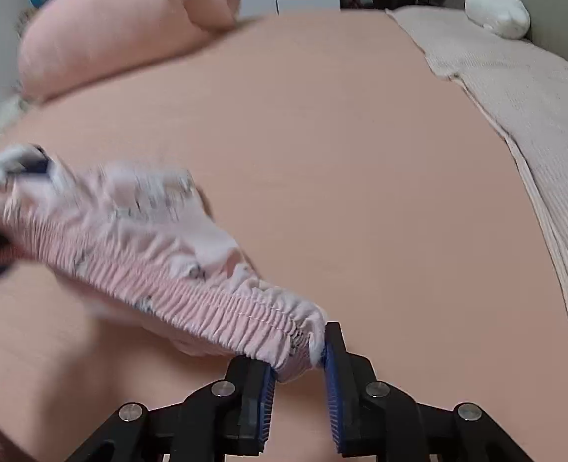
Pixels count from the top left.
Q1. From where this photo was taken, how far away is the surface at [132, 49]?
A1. 711 mm.

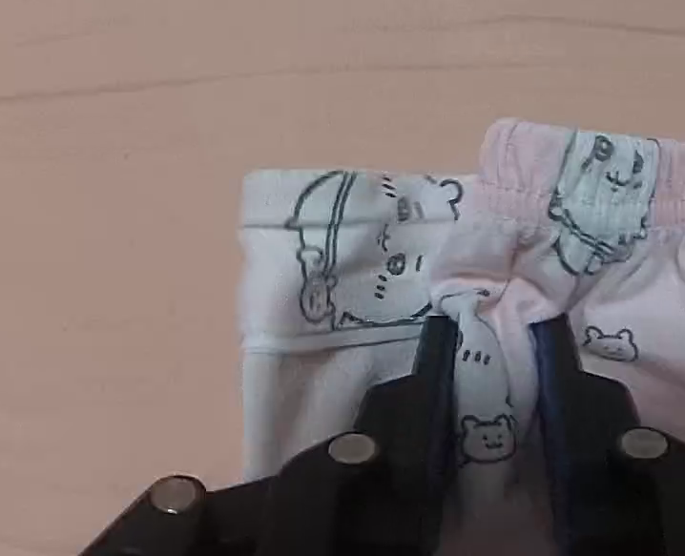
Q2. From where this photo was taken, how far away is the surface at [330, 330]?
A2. 122 mm.

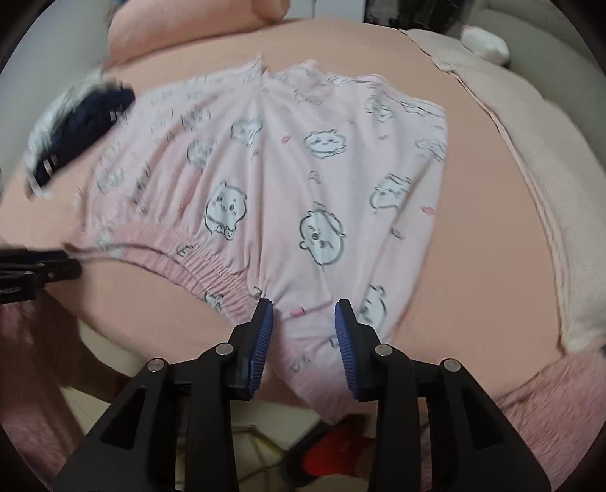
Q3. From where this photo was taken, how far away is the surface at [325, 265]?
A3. 140 mm.

